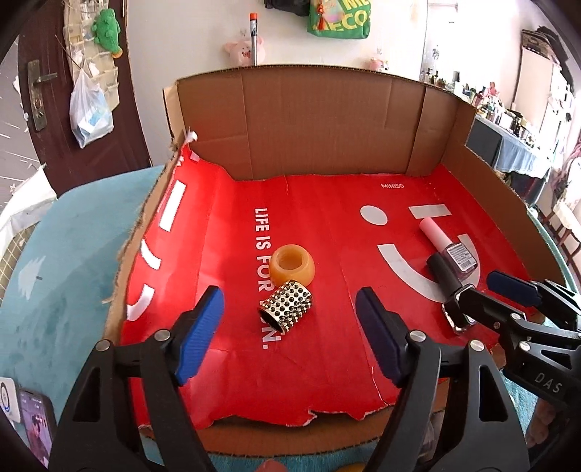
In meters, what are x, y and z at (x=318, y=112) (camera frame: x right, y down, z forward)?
(0.032, -0.129, 0.217)

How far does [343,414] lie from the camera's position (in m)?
0.091

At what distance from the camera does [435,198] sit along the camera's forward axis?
10.14 inches

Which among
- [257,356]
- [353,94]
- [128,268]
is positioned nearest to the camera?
[128,268]

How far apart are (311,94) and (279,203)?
0.405ft

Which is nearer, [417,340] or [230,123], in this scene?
[417,340]

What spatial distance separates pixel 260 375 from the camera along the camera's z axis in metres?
0.123

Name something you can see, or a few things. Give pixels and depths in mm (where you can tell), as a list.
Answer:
- phone (35, 425)
- open cardboard box (309, 123): 226 mm
- teal towel (73, 275)
- brown door (47, 90)
- red paper sheet (320, 225): 215 mm
- amber ring (292, 268)

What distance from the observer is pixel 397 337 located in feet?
0.231

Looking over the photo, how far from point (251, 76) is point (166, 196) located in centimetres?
14.1

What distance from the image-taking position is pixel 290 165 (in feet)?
0.860

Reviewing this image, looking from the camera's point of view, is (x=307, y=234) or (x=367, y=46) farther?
(x=367, y=46)

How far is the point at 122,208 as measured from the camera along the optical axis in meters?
0.241

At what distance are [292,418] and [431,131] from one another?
33.6 cm

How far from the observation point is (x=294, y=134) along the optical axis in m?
0.234

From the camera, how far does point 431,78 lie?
1019mm

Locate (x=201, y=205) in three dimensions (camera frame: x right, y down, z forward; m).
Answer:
(-0.082, -0.025, 0.198)

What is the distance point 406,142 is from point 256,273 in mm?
246
